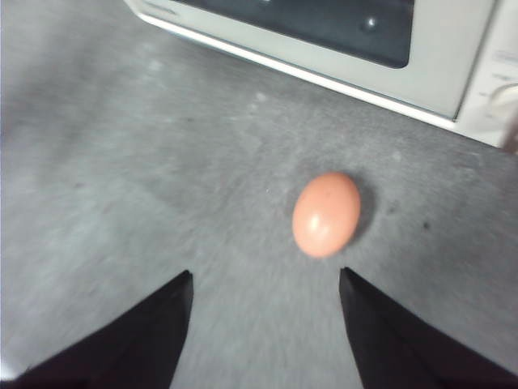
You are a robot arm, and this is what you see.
### What move in the plane at right angles to the fingers makes the tool tip face the cream toaster oven head-on, in inches? Round it. Reply in plain English.
To center the cream toaster oven on the tool axis, the gripper moves 4 inches right and 3 inches up.

### quick check: the reddish-brown egg left or right of the tool tip
Reply in plain English.
Horizontally, the reddish-brown egg is offset from the gripper to the right.

